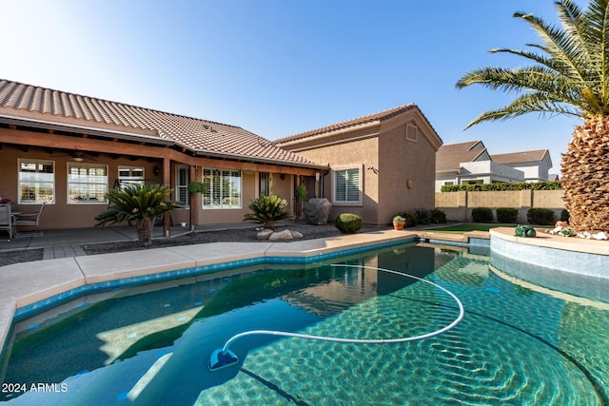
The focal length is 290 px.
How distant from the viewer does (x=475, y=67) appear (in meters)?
10.1

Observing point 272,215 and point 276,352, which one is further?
point 272,215

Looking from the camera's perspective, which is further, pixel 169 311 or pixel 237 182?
pixel 237 182

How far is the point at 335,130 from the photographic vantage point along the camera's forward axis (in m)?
16.2

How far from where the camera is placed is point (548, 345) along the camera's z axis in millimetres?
4000

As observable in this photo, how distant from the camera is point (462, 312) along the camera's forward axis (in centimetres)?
511

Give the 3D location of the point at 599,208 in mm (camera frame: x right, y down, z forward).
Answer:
(9293, 180, 9039)

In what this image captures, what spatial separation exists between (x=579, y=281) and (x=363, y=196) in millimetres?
9240

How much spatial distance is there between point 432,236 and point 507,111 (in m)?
5.48

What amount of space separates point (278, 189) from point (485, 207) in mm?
13708

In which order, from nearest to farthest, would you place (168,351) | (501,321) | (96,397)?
(96,397)
(168,351)
(501,321)

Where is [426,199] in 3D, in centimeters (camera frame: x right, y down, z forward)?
(785, -24, 1839)

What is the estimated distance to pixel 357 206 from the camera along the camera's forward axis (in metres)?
15.5

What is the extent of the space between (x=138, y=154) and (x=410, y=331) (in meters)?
9.62

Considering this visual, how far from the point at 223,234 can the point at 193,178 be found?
2.64 m

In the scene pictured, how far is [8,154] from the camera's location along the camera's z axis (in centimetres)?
1114

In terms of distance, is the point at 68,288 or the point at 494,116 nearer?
the point at 68,288

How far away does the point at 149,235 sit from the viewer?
8773 mm

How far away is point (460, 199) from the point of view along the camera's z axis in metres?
20.3

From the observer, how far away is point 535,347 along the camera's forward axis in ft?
12.9

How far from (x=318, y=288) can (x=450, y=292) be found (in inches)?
112

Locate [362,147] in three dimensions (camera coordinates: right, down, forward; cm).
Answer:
(307, -295, 1530)

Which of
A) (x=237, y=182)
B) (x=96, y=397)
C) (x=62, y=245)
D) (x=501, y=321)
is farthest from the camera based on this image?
(x=237, y=182)
